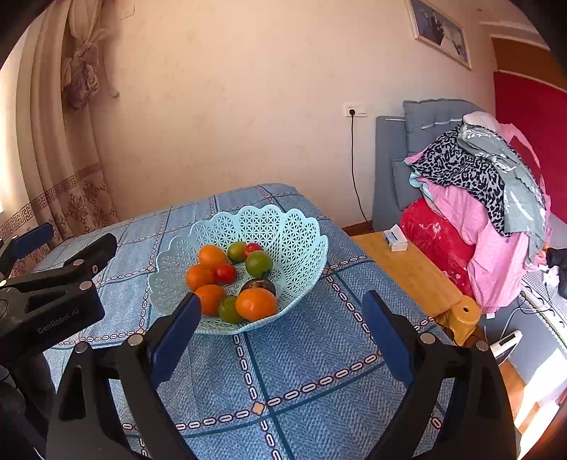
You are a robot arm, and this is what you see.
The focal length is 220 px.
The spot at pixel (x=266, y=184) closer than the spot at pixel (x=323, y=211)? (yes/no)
yes
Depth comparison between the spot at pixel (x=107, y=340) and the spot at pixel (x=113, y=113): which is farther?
the spot at pixel (x=113, y=113)
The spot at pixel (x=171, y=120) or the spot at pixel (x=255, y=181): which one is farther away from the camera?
the spot at pixel (x=255, y=181)
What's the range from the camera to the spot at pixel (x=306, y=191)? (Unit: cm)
135.0 cm
